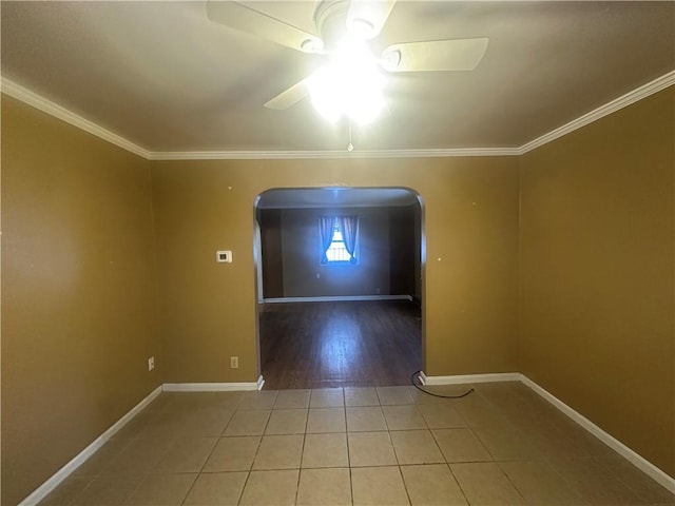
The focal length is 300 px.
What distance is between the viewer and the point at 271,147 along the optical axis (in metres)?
2.69

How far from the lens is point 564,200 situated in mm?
2398

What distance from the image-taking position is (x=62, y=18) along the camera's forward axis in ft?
3.73

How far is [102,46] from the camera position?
4.28 ft

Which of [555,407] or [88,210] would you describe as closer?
[88,210]

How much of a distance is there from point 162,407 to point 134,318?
85 cm

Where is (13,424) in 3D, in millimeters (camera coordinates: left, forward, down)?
(1697, 1565, 897)

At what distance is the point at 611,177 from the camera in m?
2.00

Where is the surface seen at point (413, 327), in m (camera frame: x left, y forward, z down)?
(-1.32, 5.14, 1.28)

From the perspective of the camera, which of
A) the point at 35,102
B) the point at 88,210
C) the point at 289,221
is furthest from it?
the point at 289,221

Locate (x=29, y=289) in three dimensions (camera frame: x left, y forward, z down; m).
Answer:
(1.72, 1.66, 0.20)

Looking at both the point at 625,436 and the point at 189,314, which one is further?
the point at 189,314

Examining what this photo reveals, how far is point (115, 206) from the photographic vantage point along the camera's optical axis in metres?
2.38

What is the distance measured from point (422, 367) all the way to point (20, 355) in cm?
316

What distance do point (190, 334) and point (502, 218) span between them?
3286 millimetres

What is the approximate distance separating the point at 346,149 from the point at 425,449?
2518 millimetres

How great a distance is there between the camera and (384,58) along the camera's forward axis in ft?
3.67

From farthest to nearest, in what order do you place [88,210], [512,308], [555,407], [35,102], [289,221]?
1. [289,221]
2. [512,308]
3. [555,407]
4. [88,210]
5. [35,102]

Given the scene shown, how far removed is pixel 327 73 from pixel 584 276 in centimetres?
233

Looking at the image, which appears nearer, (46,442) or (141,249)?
(46,442)

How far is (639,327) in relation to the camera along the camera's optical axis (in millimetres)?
1844

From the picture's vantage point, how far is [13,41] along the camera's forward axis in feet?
4.10

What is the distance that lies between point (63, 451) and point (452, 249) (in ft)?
10.9
